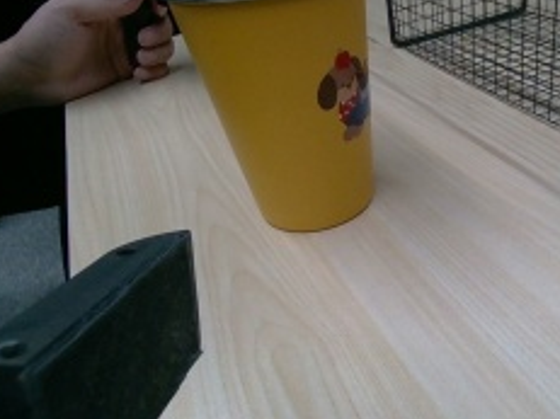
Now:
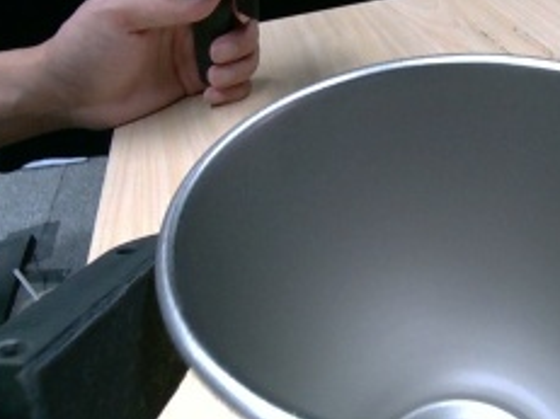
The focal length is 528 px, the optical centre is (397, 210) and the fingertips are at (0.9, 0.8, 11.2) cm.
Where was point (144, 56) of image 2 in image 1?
[88, 44]
